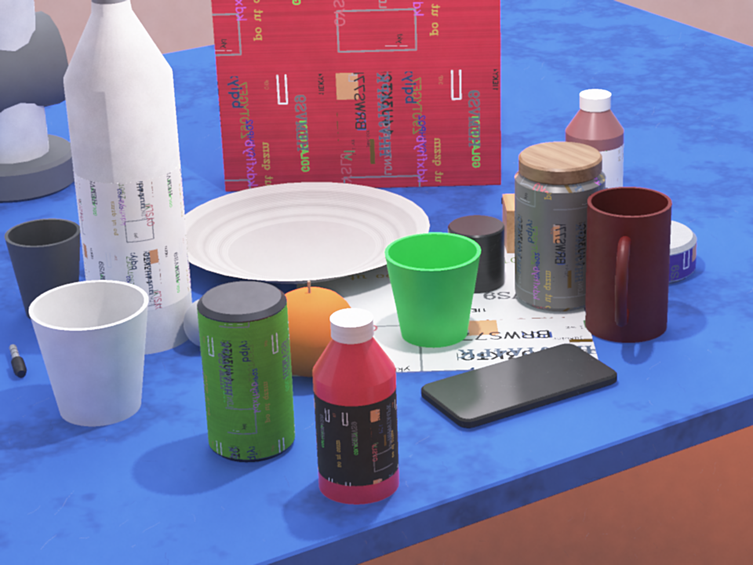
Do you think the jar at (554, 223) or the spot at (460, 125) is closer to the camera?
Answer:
the jar at (554, 223)
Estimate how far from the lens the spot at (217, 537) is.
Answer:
1.18 meters
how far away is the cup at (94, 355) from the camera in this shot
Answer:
1.29 meters
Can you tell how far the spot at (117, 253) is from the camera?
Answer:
1.40 meters
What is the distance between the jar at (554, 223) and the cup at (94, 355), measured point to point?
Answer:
0.41 meters
